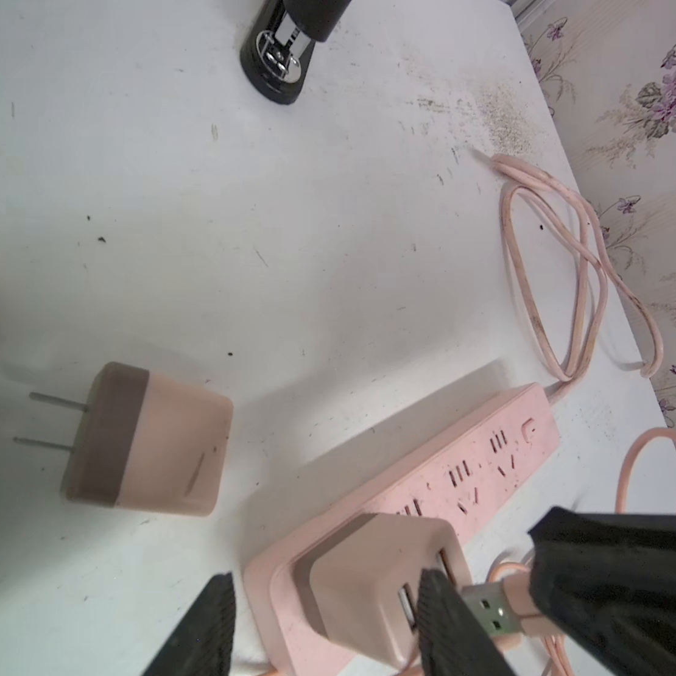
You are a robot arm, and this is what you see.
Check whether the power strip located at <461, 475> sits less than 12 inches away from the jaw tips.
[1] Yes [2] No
1
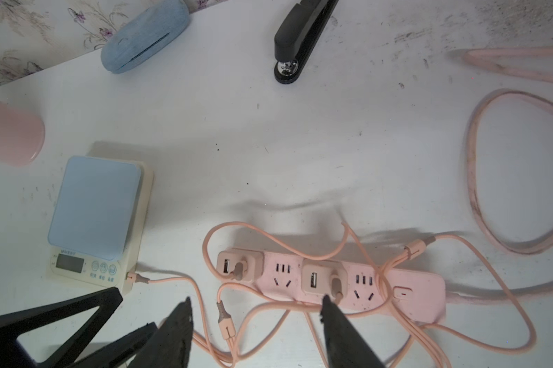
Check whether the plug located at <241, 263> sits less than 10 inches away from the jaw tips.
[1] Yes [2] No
1
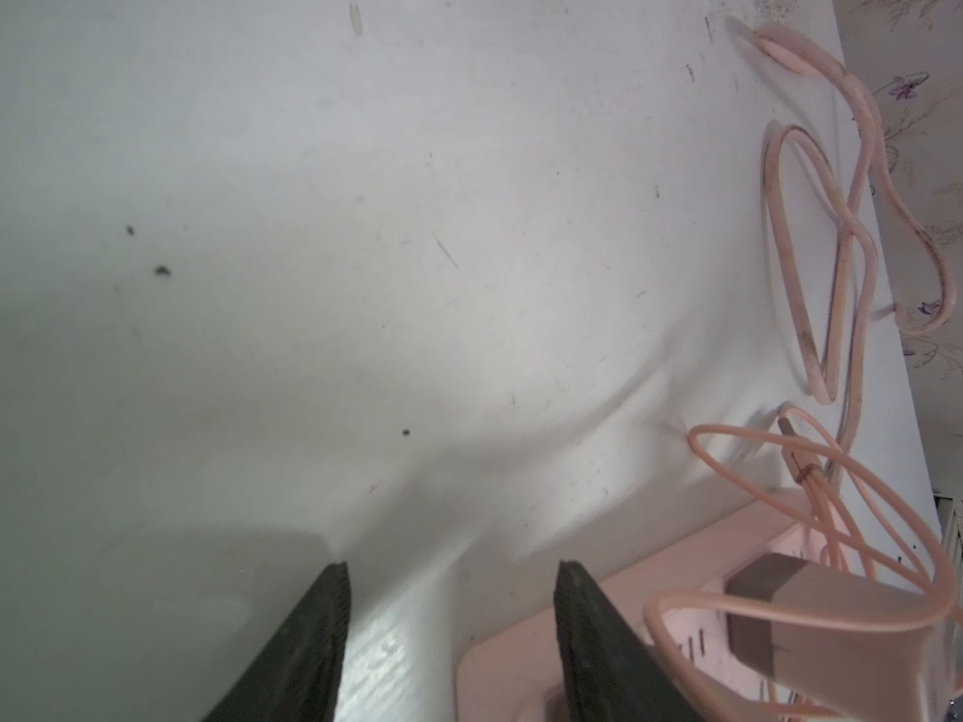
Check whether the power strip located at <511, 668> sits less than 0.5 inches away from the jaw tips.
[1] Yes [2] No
2
